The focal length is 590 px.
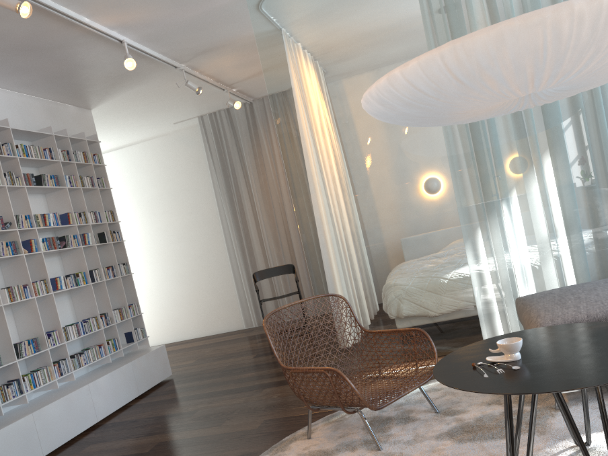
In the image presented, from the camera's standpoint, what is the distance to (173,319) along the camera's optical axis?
26.6ft

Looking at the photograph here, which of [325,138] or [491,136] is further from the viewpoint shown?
[325,138]

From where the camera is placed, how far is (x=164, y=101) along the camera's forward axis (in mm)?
6454

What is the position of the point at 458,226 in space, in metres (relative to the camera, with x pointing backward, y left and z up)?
(-3.97, -1.02, 0.00)

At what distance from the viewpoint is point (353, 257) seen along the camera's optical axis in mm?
4145

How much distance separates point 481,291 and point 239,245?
401 cm

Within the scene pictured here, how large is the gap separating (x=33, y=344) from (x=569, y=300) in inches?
140

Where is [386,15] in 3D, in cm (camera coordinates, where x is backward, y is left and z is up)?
(-402, -54, 139)

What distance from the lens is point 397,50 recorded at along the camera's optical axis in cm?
401

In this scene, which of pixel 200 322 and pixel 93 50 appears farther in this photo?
pixel 200 322

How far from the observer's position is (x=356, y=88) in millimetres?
4087

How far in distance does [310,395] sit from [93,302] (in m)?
2.78

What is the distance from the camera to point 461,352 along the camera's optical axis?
8.00 ft

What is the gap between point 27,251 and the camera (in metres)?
4.44

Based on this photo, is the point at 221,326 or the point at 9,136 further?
the point at 221,326

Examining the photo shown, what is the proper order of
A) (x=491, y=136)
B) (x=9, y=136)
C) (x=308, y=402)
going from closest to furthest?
1. (x=308, y=402)
2. (x=491, y=136)
3. (x=9, y=136)

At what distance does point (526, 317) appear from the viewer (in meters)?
3.17

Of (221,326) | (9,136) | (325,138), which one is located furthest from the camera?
(221,326)

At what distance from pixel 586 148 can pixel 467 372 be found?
2.24 meters

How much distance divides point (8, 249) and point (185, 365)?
2489mm

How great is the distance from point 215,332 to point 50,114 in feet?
12.1

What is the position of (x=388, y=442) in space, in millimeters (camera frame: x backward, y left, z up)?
(-2835, -411, -1044)

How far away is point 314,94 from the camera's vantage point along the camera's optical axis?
164 inches
